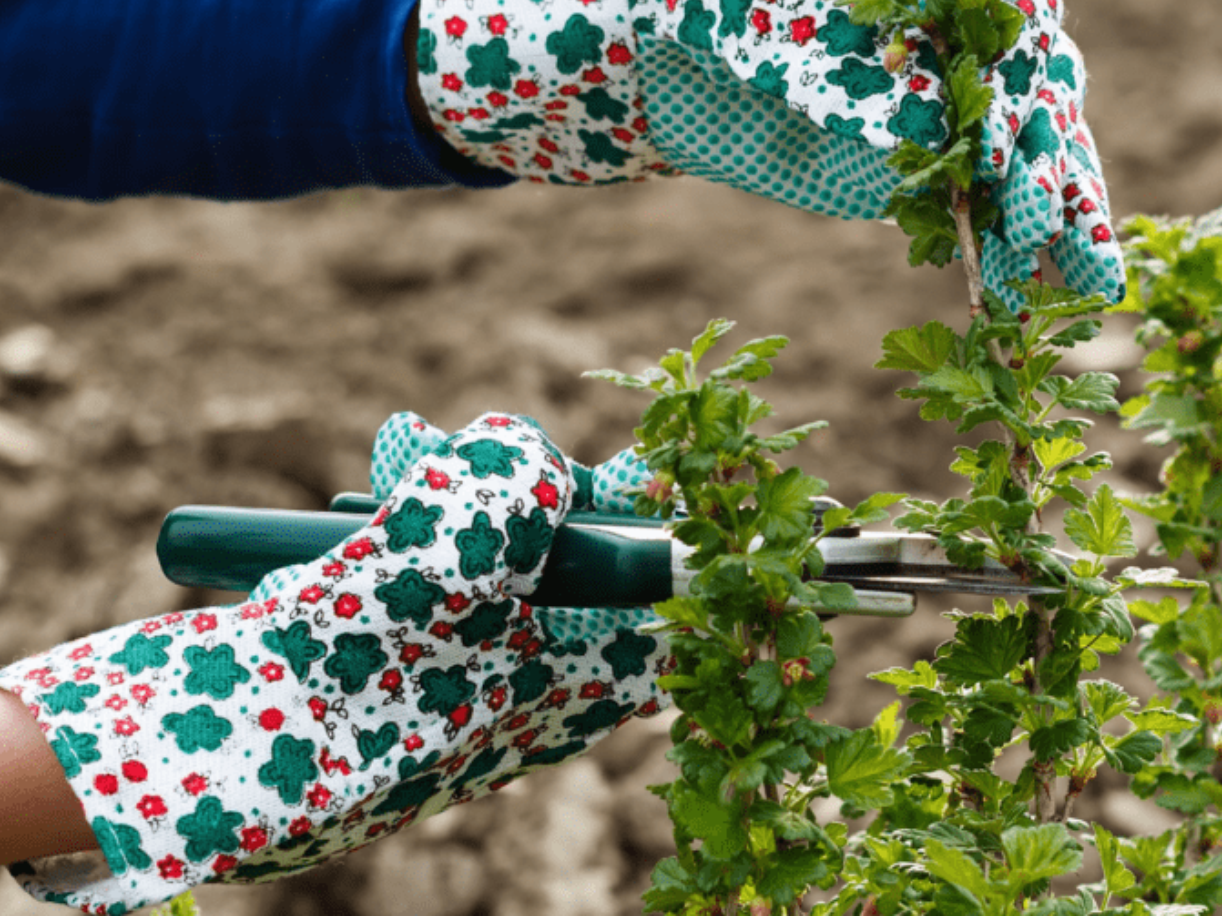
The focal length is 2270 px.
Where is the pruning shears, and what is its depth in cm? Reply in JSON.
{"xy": [570, 561], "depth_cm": 50.4}
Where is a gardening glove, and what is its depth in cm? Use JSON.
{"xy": [729, 51], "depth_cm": 52.5}
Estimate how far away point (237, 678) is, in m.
0.497
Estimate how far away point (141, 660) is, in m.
0.501
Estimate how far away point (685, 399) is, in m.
0.454
